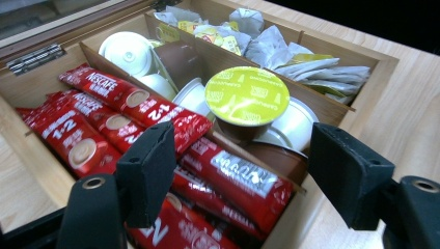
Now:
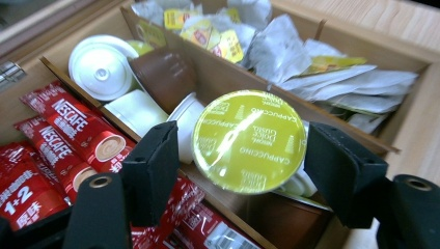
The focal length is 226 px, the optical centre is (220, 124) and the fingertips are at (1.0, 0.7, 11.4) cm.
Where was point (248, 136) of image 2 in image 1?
[247, 91]
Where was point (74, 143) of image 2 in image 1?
[107, 99]
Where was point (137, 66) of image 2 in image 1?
[159, 52]
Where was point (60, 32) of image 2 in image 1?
[97, 26]
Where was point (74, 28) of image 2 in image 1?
[108, 24]
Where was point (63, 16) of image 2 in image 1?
[105, 14]
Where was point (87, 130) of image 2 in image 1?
[118, 89]
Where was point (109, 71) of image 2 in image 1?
[134, 55]
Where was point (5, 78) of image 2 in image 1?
[48, 54]
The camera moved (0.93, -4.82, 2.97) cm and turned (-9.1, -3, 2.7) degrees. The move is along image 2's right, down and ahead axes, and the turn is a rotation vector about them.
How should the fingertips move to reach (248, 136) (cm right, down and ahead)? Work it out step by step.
In image 1: (247, 91)
Lens distortion: small
Corrected for the turn = (247, 91) rotated by (9.1, 3, -2.7) degrees = (258, 51)
Parallax in y = 51 - 136 = -85 px
Pixels from centre = 51 - 124 = -73 px
Depth = (focal length * move down - pixels from centre * move ahead) / parallax = (226 * (-4.82) - (-73) * 2.97) / (-85) = (-1089.32 - (-216.81)) / (-85) = -872.51 / (-85) = 10.3 cm
Right of the camera = (x - centre x) * depth / focal length = (248 - 220) * 10.3 / 226 = 1.3 cm
Down from the camera = (y - centre y) * depth / focal length = (136 - 124) * 10.3 / 226 = 0.5 cm
From the fingertips = (right, down, depth) - fingertips = (1.3, 0.5, 10.3) - (1.0, 0.7, 11.4) = (0.3, -0.2, -1.1) cm
Between the fingers? yes
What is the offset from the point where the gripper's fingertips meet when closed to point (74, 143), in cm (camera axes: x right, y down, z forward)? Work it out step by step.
In image 1: (107, 99)
Lens distortion: small
Corrected for the turn = (107, 99) rotated by (9.1, 3, -2.7) degrees = (117, 68)
Parallax in y = 68 - 143 = -75 px
Pixels from centre = 68 - 124 = -56 px
Depth = (focal length * move down - pixels from centre * move ahead) / parallax = (226 * (-4.82) - (-56) * 2.97) / (-75) = (-1089.32 - (-166.32)) / (-75) = -923 / (-75) = 12.3 cm
Right of the camera = (x - centre x) * depth / focal length = (74 - 220) * 12.3 / 226 = -7.9 cm
Down from the camera = (y - centre y) * depth / focal length = (143 - 124) * 12.3 / 226 = 1.0 cm
From the fingertips = (right, down, depth) - fingertips = (-7.9, 1.0, 12.3) - (1.0, 0.7, 11.4) = (-8.9, 0.3, 0.9) cm
Between the fingers? no
